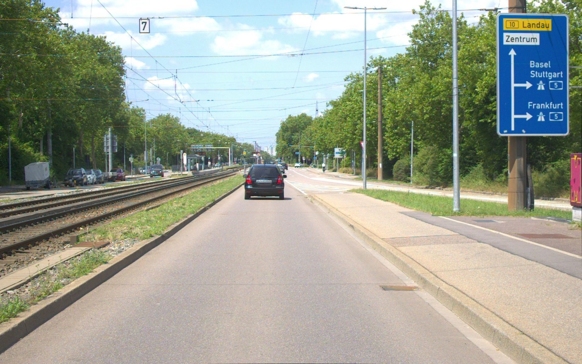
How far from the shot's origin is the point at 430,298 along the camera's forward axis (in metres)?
12.0

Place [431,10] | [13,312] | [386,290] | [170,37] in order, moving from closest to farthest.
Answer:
[13,312] < [386,290] < [170,37] < [431,10]

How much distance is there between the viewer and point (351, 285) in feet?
43.0

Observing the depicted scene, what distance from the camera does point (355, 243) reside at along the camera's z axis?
20083mm

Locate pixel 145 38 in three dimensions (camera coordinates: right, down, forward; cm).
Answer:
(-412, -398, 2988)

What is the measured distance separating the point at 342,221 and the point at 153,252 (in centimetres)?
1045

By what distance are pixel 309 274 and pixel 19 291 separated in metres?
4.40

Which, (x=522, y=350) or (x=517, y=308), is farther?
(x=517, y=308)

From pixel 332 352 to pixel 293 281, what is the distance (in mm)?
5055

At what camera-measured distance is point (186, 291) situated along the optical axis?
1238cm

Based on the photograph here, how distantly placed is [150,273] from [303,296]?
3.15 metres

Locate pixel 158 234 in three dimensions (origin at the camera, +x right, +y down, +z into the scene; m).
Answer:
(-2.49, 1.07, 19.77)

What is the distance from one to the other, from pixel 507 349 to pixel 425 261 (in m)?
6.26

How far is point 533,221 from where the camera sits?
2287 cm

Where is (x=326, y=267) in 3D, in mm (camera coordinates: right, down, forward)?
(563, 1319, 15476)

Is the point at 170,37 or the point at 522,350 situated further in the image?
the point at 170,37

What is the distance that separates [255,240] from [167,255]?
11.8 ft

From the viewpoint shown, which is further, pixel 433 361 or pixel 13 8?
pixel 13 8

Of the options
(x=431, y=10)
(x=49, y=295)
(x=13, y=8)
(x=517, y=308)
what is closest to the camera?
(x=517, y=308)

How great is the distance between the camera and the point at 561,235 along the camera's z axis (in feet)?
61.2

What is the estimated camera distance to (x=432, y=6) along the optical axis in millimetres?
78473

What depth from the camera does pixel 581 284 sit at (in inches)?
453

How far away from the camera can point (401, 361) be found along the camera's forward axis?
8.12 m
